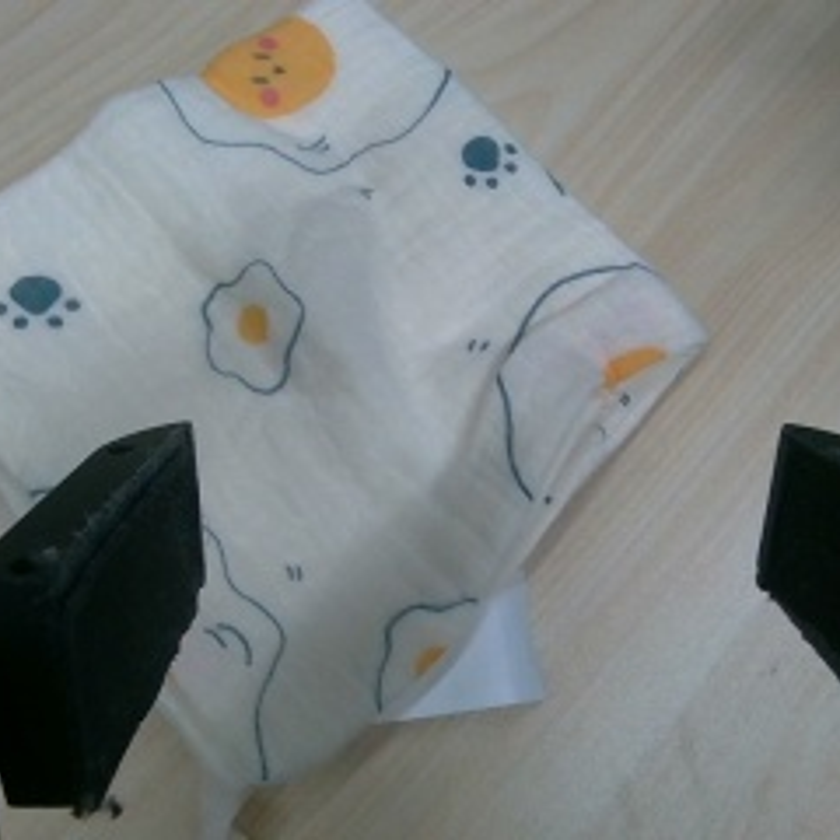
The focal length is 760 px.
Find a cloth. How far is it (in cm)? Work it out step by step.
Position in the image: (323, 351)
Endpoints: (136, 93), (530, 701)
Apparent size = √((530 - 136)² + (701 - 93)²) = 724 px
True size ≈ 17.2 cm
Distance = focal length × true size / apparent size = 760 × 17.2 / 724 = 18.1 cm
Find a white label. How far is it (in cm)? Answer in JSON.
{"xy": [481, 673], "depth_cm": 17.1}
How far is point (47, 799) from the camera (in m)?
0.069
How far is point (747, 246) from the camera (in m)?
0.210
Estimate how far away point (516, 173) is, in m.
0.196
